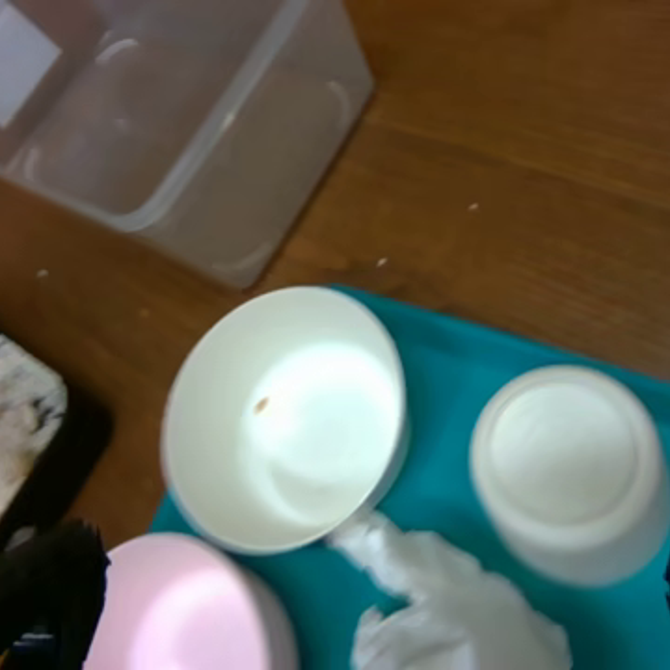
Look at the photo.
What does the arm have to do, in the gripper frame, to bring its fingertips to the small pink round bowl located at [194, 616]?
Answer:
It's 94 mm left, 176 mm down and 136 mm forward in the gripper's frame.
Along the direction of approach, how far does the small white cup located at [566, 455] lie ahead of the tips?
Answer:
Roughly 82 mm.
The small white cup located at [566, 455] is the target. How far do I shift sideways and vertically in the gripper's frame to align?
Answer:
To line the gripper up with the small white cup located at [566, 455] in its own frame, it should move 55 mm right and 40 mm down.
